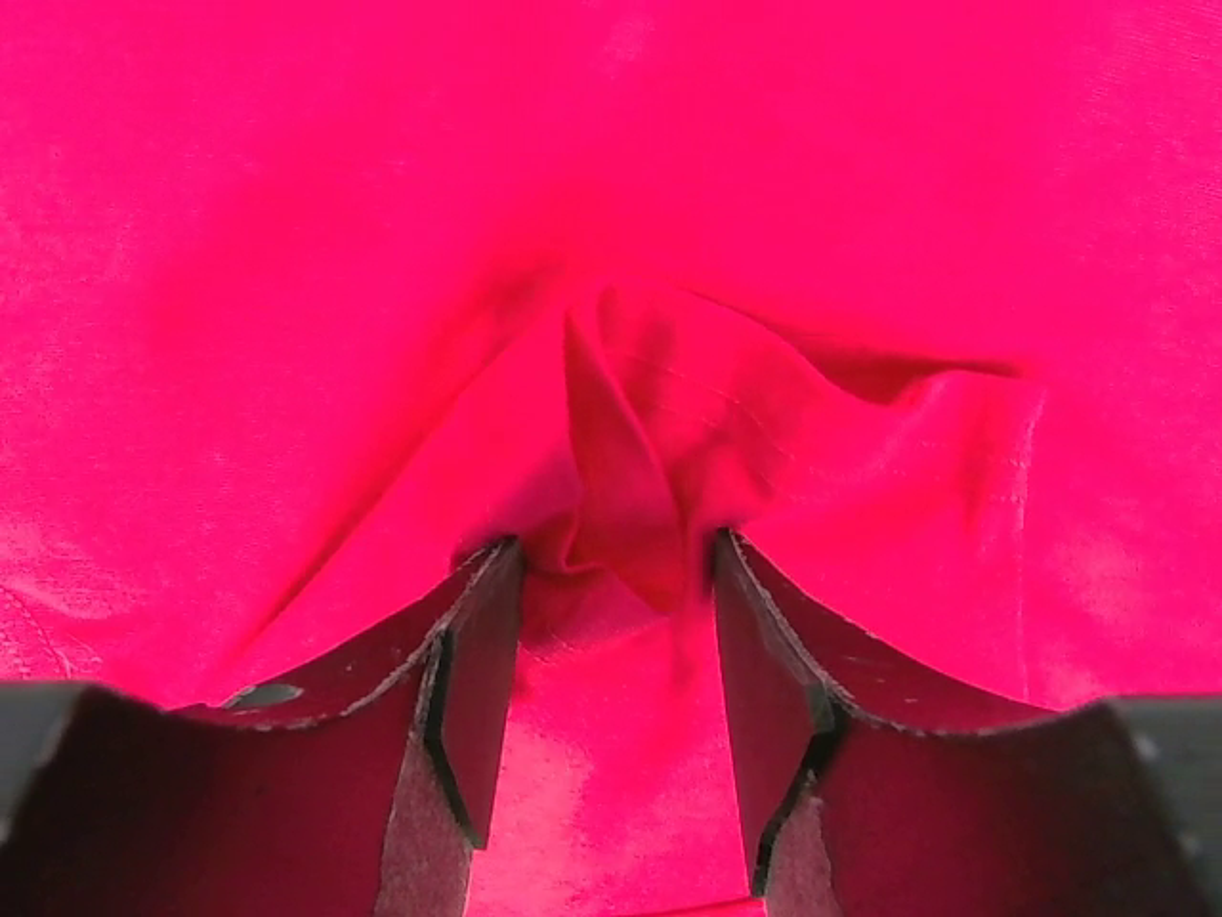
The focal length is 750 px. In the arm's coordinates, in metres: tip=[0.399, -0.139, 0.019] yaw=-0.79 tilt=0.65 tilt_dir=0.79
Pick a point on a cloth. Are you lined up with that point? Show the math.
Cloth: pixel (379, 287)
Spot straight below the gripper: (614, 542)
Offset right in the image ≈ -0.044 m
Offset up in the image ≈ 0.052 m
Image right, in the arm's axes = (cos(yaw), sin(yaw)) = (cos(-0.79), sin(-0.79)) = (0.704, -0.710)
Image up, in the arm's axes = (-sin(yaw), cos(yaw)) = (0.710, 0.704)
Move = offset right × image right + offset up × image up = -0.044 × (0.704, -0.710) + 0.052 × (0.710, 0.704) = (0.006, 0.068) m
New position = tip + move = (0.399, -0.139) + (0.006, 0.068) = (0.405, -0.071) m
Distance to move = √(0.006² + 0.068²) = 0.068 m
Lined up (within 0.02 m)? 0.068 ≥ 0.02, so no
